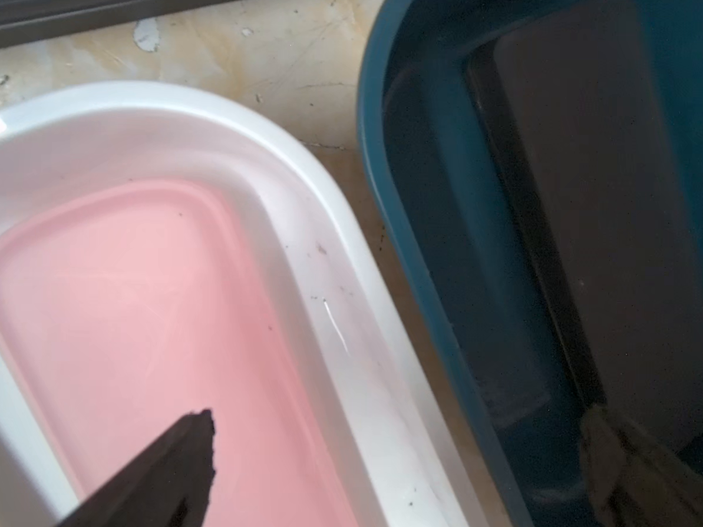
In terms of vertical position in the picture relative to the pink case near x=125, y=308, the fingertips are further down.
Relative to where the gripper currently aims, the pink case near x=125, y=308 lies 86 millimetres to the left and 8 millimetres up.
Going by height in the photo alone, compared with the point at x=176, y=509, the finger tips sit higher.
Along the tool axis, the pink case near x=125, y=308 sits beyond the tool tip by 38 millimetres.
